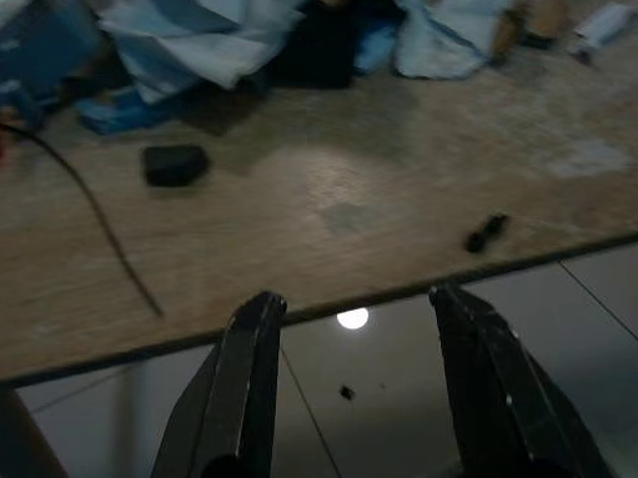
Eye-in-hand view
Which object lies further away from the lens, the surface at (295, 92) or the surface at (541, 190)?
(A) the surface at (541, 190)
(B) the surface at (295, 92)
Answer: B
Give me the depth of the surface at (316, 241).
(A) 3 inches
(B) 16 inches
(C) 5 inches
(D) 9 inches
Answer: D
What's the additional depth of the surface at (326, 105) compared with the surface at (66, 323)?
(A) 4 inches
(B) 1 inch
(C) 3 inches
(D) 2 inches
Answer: C
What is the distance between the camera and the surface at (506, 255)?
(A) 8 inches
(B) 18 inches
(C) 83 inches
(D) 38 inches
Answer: A
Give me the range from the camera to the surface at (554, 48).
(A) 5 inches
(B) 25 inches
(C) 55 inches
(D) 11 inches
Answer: D
